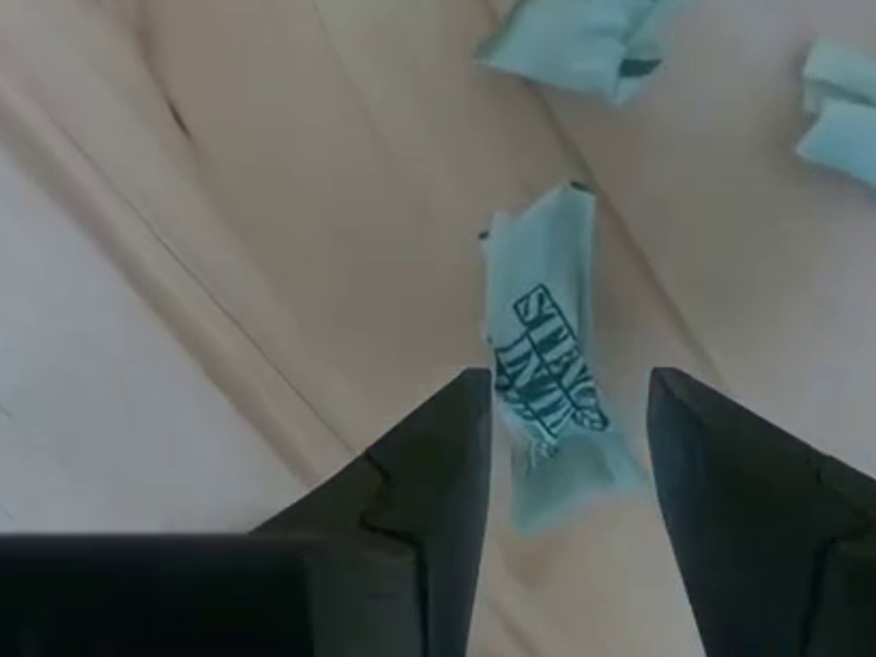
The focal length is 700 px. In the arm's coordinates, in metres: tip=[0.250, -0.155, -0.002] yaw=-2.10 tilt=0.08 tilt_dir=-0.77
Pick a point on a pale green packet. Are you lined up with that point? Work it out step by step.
Pale green packet: pixel (576, 464)
Spot straight below the gripper: (570, 392)
Error right in the image: about 0.001 m
Error up in the image: about -0.014 m
Image right, in the arm's axes = (cos(yaw), sin(yaw)) = (cos(-2.10), sin(-2.10)) = (-0.505, -0.863)
Image up, in the arm's axes = (-sin(yaw), cos(yaw)) = (0.863, -0.505)
Move = error right * image right + error up * image up = 0.001 * (-0.505, -0.863) + (-0.014) * (0.863, -0.505) = (-0.013, 0.006) m
New position = tip + move = (0.250, -0.155) + (-0.013, 0.006) = (0.237, -0.149) m
Distance to move = sqrt((-0.013)^2 + 0.006^2) = 0.014 m
Lined up (within 0.02 m)? 0.014 < 0.02, so yes
